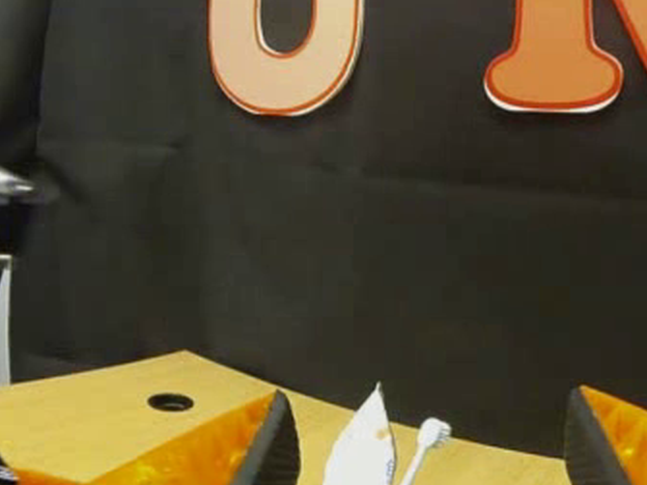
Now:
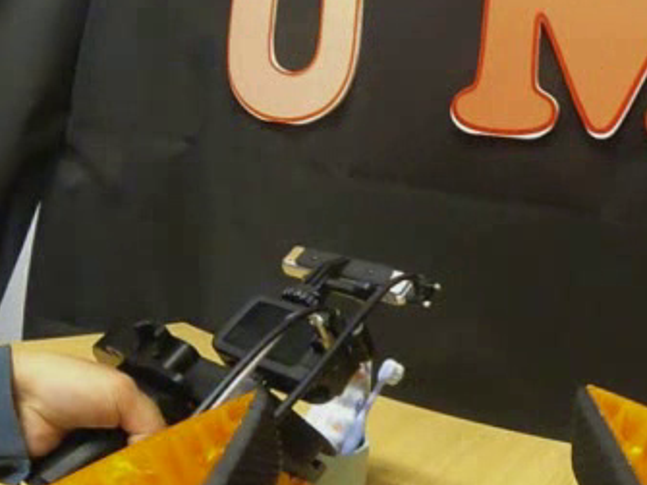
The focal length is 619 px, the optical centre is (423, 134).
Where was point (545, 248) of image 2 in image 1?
[619, 249]
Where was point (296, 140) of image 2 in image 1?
[296, 135]
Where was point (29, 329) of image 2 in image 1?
[18, 368]
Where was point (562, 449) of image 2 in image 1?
hidden
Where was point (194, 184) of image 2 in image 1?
[182, 194]
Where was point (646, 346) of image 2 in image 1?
out of view
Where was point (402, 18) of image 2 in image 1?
out of view
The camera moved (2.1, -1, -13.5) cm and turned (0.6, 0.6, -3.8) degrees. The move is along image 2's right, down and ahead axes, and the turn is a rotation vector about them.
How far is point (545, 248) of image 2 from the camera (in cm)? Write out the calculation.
Same point in image 1: (619, 249)
Lens distortion: too large to triangulate
Depth by eye ≈ 60.0 cm
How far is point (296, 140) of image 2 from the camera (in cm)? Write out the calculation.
Same point in image 1: (296, 135)
Lens distortion: small
With the camera's turn undone = (296, 135) rotated by (-0.6, -0.6, 3.8) degrees = (289, 133)
Disparity in x = 289 - 296 = -7 px, too small to triangulate
Depth by eye ≈ 77.7 cm
